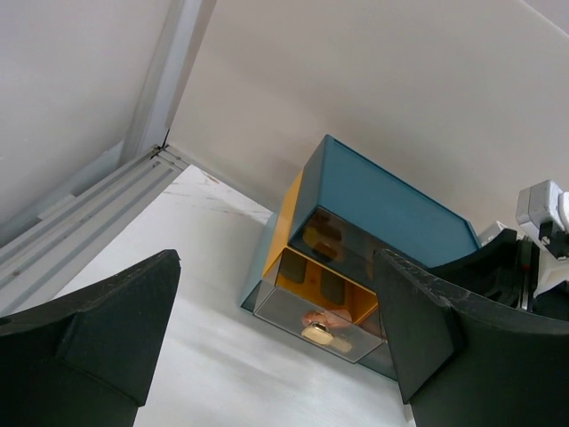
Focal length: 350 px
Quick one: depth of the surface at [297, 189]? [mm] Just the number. 597
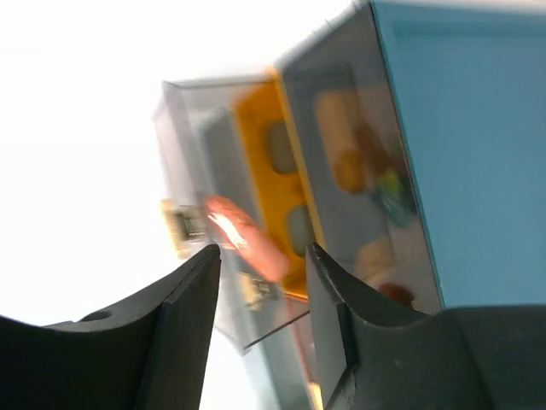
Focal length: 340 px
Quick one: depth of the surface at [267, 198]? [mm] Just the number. 281
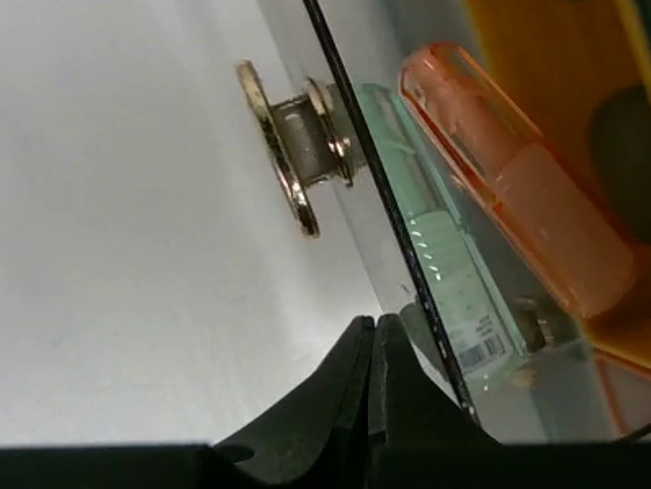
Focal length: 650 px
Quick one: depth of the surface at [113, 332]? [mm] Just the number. 255
